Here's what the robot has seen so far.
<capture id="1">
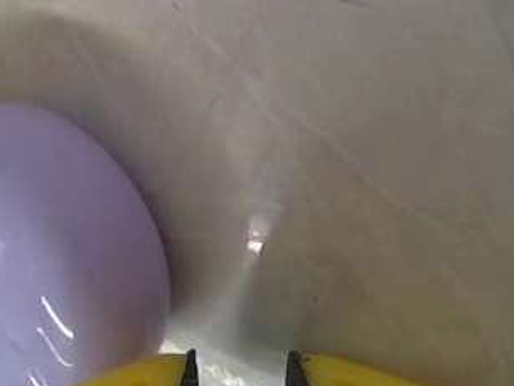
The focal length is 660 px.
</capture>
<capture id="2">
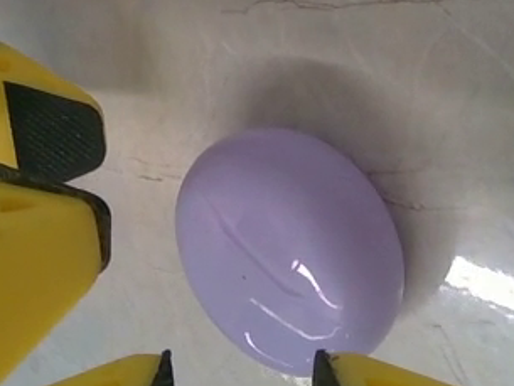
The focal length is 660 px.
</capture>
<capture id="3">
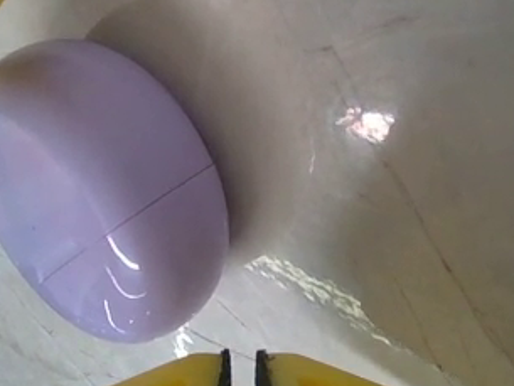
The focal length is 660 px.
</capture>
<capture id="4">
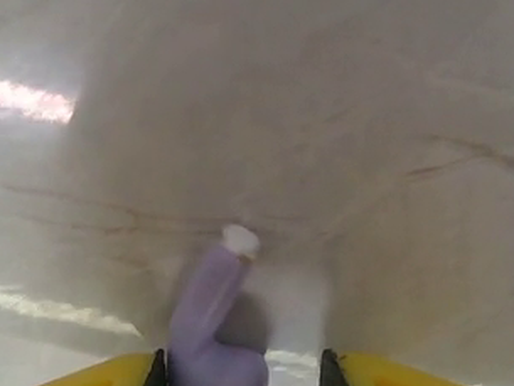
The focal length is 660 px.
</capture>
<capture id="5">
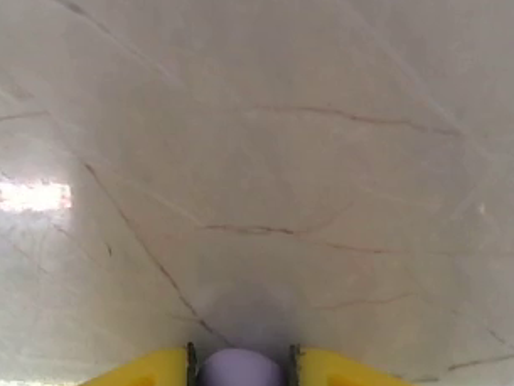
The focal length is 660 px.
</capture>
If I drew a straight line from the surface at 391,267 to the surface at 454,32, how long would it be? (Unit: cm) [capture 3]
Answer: 3.3
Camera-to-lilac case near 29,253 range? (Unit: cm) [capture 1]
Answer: 8.8
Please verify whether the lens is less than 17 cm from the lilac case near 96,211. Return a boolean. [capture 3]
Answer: True
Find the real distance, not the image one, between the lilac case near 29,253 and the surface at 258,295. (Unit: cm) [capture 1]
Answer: 3.2
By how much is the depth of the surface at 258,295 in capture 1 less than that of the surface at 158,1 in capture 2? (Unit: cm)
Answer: 5.2
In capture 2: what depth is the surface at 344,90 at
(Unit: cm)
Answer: 12.1
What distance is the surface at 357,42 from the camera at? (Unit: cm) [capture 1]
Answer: 7.1
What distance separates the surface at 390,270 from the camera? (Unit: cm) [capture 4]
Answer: 8.8
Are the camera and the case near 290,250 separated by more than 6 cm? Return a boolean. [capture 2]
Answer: True
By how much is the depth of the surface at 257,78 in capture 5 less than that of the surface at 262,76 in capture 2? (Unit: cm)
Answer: 5.9
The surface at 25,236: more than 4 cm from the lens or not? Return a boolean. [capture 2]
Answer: True
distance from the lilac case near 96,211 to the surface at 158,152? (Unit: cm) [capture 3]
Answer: 1.1
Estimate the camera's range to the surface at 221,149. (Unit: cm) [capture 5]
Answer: 7.9
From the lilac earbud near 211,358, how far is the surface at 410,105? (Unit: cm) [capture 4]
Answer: 4.5
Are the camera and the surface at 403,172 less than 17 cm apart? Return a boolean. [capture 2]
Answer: True
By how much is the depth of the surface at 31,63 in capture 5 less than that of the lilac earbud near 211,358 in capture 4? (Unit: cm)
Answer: 2.0
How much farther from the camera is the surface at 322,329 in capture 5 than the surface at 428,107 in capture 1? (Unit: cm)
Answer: 2.3
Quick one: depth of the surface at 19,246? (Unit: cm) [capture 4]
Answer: 9.0
